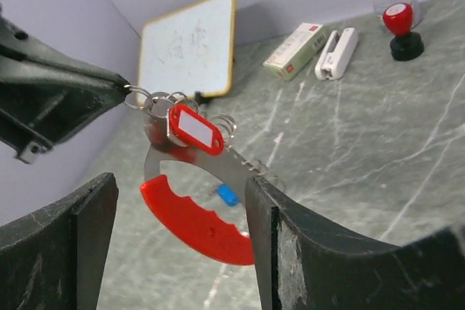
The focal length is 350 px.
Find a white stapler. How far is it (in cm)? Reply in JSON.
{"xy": [340, 46], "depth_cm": 55.2}
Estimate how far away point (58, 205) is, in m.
0.103
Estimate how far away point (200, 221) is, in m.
0.218
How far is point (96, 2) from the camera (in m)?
0.902
